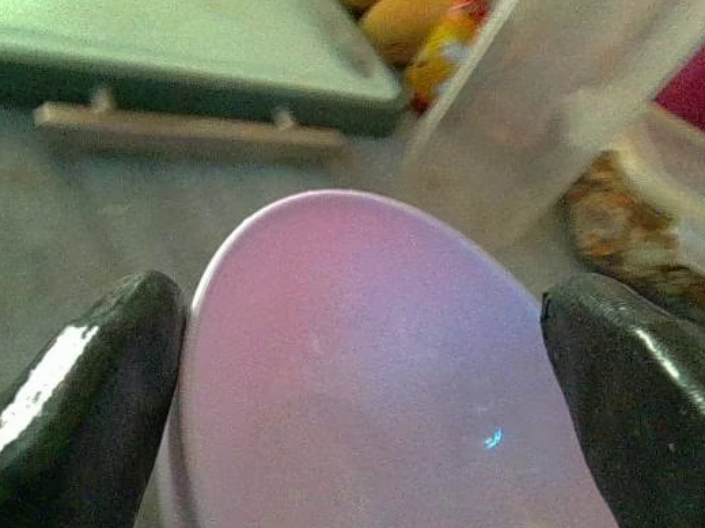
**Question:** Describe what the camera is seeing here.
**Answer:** Two dark gripper fingers sit on either side of a smooth, rounded object tinted pink and lavender. Behind it on a grey surface are a pale green item with a dark side, a light brown bar, and a translucent container. Some yellow, red and brown items are partly visible toward the upper right and right edge.

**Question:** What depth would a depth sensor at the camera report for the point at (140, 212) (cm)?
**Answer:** Approx. 22.2 centimeters.

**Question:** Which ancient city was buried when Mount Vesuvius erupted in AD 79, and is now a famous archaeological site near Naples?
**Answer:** Pompeii was buried by the eruption of Mount Vesuvius.

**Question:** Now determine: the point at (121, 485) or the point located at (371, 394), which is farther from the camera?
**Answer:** The point located at (371, 394).

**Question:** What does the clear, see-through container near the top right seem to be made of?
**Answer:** It seems to be made of translucent plastic.

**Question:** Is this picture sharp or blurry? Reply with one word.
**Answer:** Blurry

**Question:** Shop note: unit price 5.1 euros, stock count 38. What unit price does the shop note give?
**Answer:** 5.1 euros

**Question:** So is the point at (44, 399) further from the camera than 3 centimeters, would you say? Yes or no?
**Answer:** Yes.

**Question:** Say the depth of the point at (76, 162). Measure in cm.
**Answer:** Approx. 22.4 centimeters.

